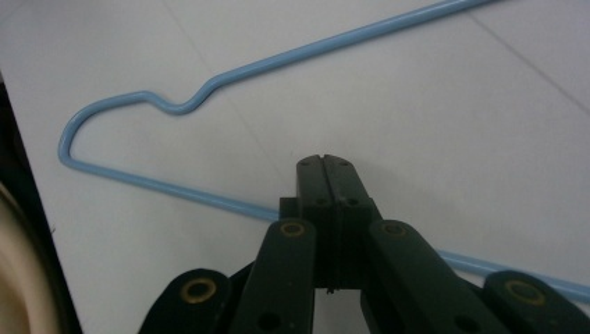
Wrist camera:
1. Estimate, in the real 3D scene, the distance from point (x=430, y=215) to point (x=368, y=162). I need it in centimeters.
2.8 cm
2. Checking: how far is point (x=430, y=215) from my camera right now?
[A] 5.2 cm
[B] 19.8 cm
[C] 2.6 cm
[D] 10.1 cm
[D]
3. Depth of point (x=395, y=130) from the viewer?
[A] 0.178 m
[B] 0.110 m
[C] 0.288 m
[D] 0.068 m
[B]
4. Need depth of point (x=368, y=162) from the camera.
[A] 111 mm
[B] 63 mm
[A]
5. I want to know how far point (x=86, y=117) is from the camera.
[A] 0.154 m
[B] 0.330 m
[A]
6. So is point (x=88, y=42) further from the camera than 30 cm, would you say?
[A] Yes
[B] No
[B]
